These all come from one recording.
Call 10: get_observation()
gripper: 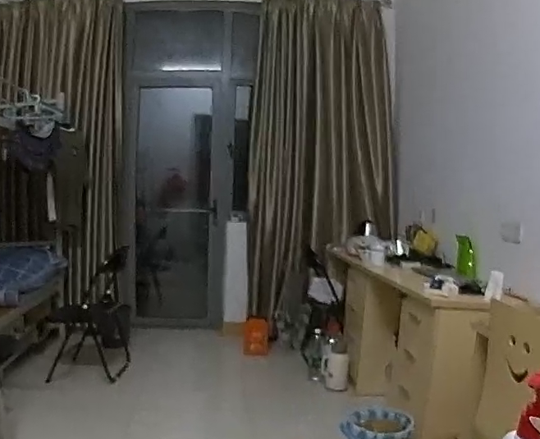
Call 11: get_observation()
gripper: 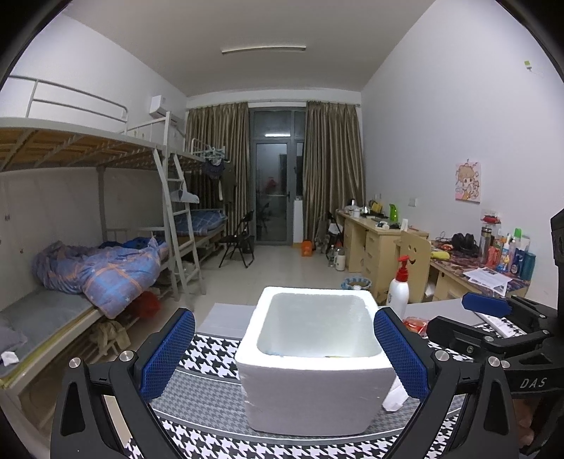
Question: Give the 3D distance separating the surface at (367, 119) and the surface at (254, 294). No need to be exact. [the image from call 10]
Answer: 5 feet

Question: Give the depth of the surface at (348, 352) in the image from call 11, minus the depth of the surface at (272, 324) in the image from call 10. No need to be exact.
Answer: -11 feet

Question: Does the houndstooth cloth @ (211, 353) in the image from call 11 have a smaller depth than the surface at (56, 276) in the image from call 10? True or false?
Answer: True

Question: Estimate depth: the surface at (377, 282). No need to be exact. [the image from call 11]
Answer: 6 feet

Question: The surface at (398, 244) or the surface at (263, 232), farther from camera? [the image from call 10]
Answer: The surface at (263, 232)

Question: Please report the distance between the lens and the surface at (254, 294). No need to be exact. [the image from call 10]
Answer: 12 feet

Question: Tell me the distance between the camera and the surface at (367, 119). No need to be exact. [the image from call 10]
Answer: 13 feet

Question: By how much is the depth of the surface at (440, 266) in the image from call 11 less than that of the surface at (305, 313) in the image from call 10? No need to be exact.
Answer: 8 feet

